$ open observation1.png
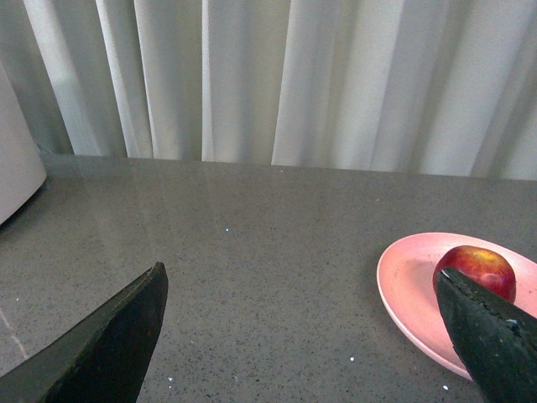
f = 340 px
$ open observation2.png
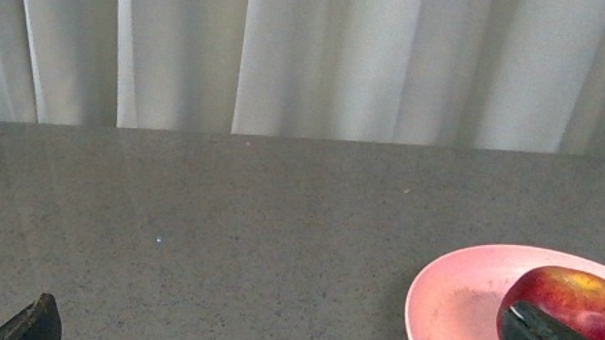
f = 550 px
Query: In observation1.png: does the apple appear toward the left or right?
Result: right
